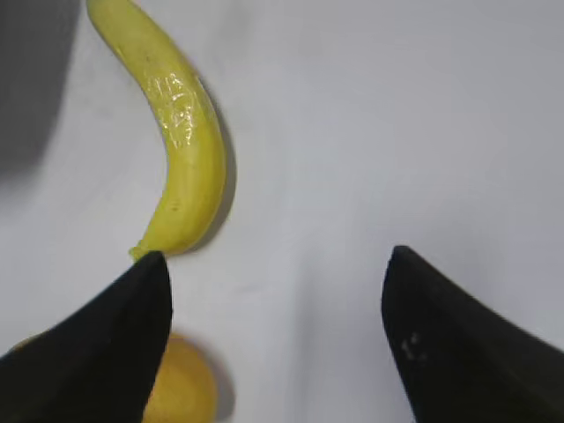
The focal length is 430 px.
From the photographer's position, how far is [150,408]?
0.701ft

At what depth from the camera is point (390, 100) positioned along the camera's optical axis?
0.282m

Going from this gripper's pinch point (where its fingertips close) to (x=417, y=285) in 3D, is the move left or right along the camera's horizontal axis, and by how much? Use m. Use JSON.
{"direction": "right", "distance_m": 0.031}

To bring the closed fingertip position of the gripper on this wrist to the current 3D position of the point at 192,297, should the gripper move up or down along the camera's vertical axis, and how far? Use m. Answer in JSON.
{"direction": "down", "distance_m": 0.037}

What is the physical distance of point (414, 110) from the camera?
28.1 centimetres

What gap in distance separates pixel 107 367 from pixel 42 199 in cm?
23.1

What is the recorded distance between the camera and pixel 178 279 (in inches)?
10.58

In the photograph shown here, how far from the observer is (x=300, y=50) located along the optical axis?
289 mm

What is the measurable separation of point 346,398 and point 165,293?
0.185 meters

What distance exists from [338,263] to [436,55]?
150 mm

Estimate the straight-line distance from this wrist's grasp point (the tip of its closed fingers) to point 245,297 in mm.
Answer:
152

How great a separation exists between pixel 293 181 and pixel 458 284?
11.9cm

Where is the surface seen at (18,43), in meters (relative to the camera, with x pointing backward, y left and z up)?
(-0.289, 0.176, 0.101)

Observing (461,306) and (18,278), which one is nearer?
(461,306)

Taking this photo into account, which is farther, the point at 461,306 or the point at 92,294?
the point at 92,294

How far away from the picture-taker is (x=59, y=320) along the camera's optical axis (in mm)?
266

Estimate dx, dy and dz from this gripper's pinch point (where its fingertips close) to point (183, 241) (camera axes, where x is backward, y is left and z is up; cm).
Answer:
(-12.8, 5.6, -0.1)

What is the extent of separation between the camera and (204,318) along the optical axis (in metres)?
0.266

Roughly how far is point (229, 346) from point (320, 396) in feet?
0.201

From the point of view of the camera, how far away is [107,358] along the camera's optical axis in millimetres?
79

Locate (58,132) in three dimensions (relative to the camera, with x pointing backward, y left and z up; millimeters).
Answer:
(-281, 145, 41)

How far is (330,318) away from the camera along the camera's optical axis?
10.41 inches

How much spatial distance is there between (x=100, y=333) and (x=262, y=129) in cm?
21.5

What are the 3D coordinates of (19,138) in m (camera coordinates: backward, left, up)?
(-0.280, 0.170, 0.036)
